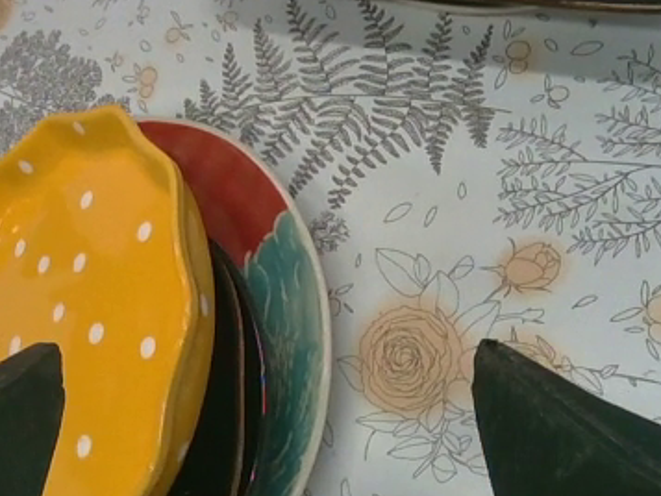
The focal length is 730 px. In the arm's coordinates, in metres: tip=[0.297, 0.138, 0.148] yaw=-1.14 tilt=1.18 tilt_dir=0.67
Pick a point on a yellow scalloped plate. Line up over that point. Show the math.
Yellow scalloped plate: pixel (74, 248)
Where the gripper would land: (455, 396)
Gap right in the picture ≈ -0.135 m
Gap up in the picture ≈ 0.059 m
Picture right, in the arm's axes = (cos(yaw), sin(yaw)) = (cos(-1.14), sin(-1.14)) = (0.418, -0.909)
Picture up, in the arm's axes = (-sin(yaw), cos(yaw)) = (0.909, 0.418)
Move = gap right × picture right + gap up × picture up = -0.135 × (0.418, -0.909) + 0.059 × (0.909, 0.418) = (-0.003, 0.147) m
Goal = tip + move = (0.297, 0.138) + (-0.003, 0.147) = (0.294, 0.285) m
Distance to move = √((-0.003)² + 0.147²) = 0.147 m
Already lined up (within 0.02 m)? 0.147 ≥ 0.02, so no
